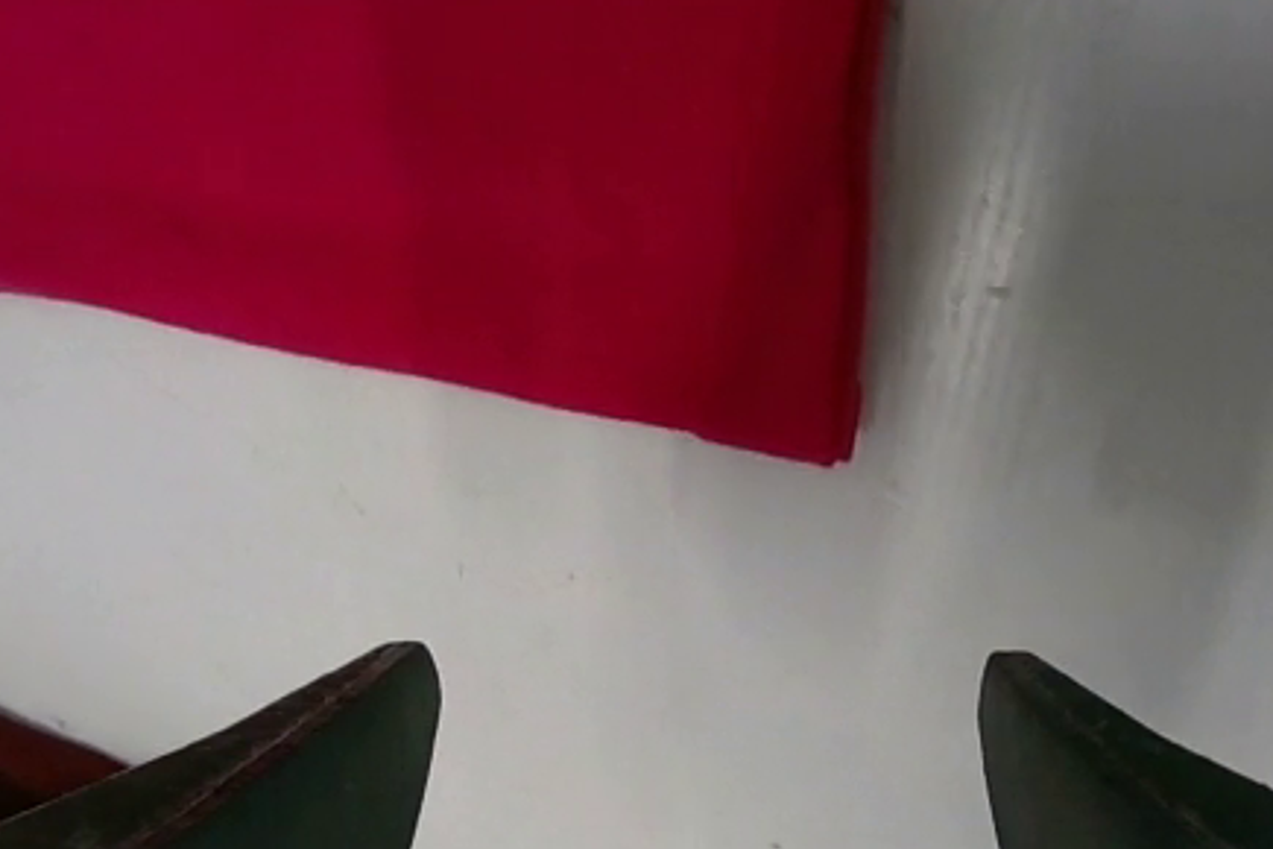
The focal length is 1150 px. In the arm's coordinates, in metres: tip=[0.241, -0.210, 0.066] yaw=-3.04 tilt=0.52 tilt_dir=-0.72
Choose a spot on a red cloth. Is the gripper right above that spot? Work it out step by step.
Red cloth: pixel (490, 103)
Where the gripper would land: (831, 496)
Offset right in the picture ≈ -0.055 m
Offset up in the picture ≈ 0.061 m
Picture right, in the arm's axes = (cos(yaw), sin(yaw)) = (cos(-3.04), sin(-3.04)) = (-0.995, -0.101)
Picture up, in the arm's axes = (-sin(yaw), cos(yaw)) = (0.101, -0.995)
Move = offset right × picture right + offset up × picture up = -0.055 × (-0.995, -0.101) + 0.061 × (0.101, -0.995) = (0.061, -0.055) m
Target = tip + move = (0.241, -0.210) + (0.061, -0.055) = (0.302, -0.265) m
Distance to move = √(0.061² + (-0.055)²) = 0.082 m
Lined up (within 0.02 m)? 0.082 ≥ 0.02, so no
